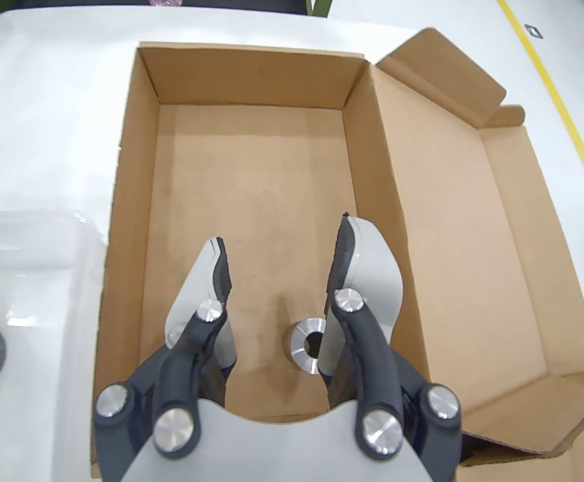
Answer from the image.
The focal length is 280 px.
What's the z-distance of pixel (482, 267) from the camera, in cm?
approx. 25.9 cm

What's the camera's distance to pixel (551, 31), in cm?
approx. 164.8 cm

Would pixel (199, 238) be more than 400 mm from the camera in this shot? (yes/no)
no

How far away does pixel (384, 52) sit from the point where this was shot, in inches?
approx. 14.3 in

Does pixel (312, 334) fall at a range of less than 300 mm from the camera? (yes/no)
yes

